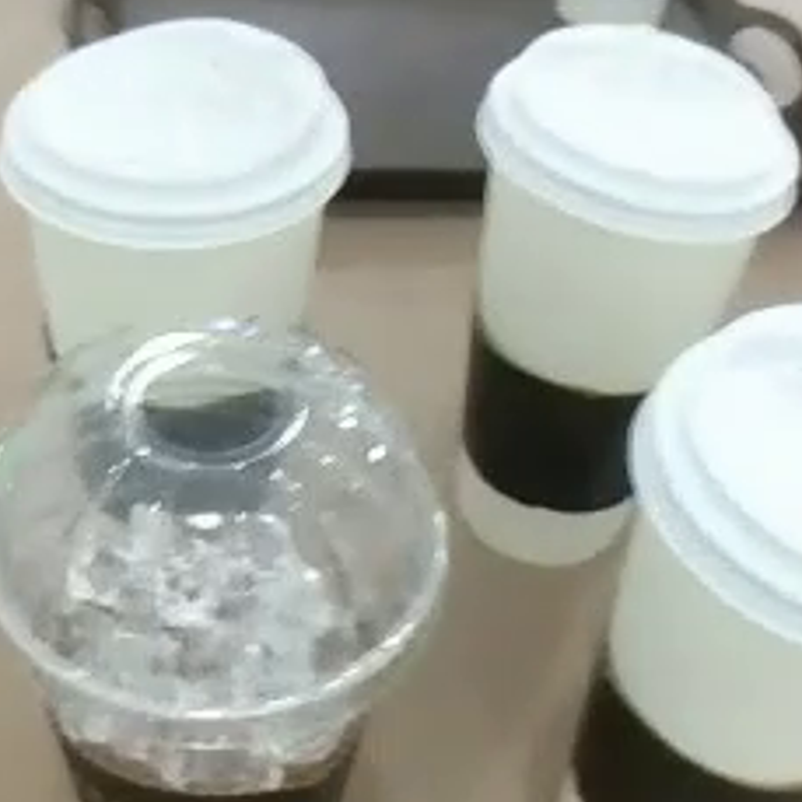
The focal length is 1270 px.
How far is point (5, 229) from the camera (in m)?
0.53
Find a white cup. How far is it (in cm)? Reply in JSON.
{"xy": [173, 159], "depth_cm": 29.1}
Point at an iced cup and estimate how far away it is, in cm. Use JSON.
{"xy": [211, 537], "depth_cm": 21.0}
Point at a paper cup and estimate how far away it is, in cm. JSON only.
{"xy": [639, 148], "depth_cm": 31.4}
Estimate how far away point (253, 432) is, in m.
0.22
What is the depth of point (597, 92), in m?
0.33
